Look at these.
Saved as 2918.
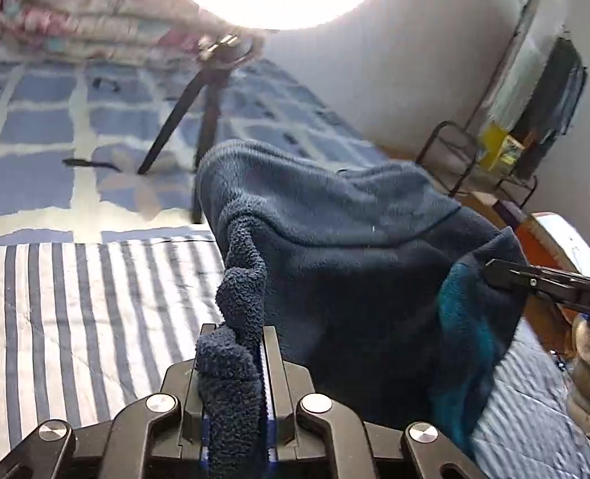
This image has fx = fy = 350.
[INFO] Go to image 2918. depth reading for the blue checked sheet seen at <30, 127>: 0.40 m
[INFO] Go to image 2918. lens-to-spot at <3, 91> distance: 0.44 m
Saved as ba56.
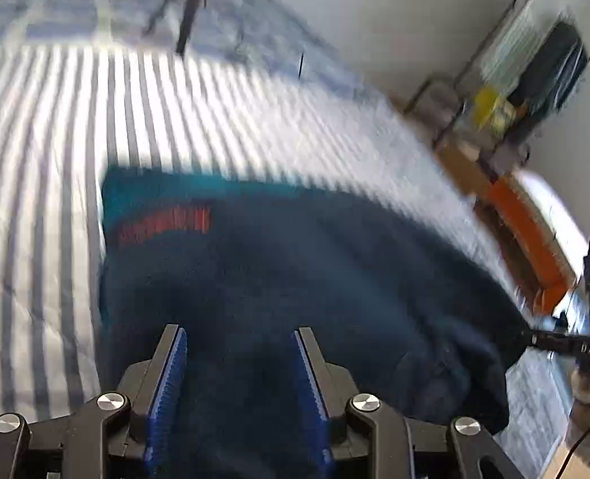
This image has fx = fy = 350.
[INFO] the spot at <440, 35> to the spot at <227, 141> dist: 2.19 m
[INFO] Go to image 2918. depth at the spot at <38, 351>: 0.19 m
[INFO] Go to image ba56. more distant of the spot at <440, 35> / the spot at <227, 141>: the spot at <440, 35>
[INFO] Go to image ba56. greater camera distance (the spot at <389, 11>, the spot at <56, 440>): the spot at <389, 11>
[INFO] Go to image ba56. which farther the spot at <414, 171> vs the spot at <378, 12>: the spot at <378, 12>
